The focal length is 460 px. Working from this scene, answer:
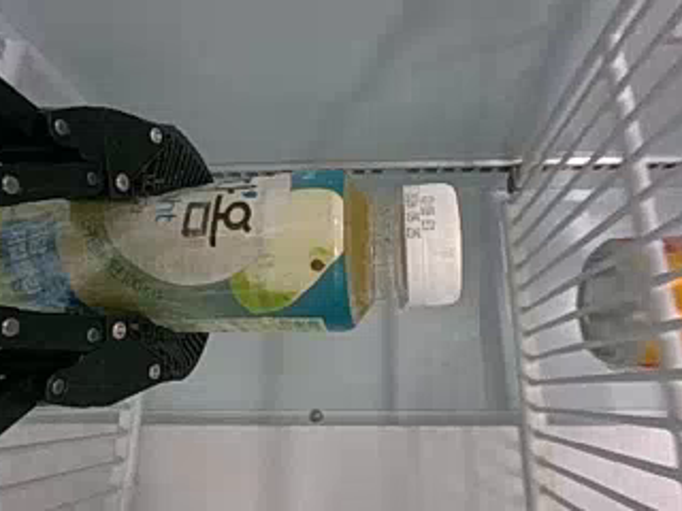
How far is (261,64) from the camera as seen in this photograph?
0.251m

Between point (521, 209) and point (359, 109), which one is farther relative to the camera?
point (521, 209)

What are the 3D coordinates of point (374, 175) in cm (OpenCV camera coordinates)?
(2.6, -6.3, 36.6)

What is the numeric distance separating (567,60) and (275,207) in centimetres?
19.6

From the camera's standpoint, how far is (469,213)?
38.0cm

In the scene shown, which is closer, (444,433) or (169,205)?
(169,205)

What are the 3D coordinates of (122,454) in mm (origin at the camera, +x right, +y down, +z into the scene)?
(-149, 136, 320)

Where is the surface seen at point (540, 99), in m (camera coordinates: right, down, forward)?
(0.121, -0.095, 0.275)

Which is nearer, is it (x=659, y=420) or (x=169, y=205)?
(x=169, y=205)

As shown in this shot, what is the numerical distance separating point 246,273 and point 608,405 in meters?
0.320

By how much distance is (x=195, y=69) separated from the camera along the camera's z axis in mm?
255

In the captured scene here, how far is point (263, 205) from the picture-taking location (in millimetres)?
142

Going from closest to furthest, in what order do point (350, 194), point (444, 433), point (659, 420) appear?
point (350, 194), point (659, 420), point (444, 433)

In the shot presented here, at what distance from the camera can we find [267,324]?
14.7cm

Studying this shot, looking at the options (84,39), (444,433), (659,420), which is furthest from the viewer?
(444,433)

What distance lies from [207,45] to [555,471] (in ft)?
1.020

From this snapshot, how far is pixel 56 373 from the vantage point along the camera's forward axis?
119 millimetres

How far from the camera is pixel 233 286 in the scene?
0.140m

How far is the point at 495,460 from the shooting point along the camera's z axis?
0.316 metres

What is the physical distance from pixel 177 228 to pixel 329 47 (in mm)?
145

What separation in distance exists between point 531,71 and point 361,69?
0.311ft

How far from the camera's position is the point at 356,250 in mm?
139

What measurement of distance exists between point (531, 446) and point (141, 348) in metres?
0.270
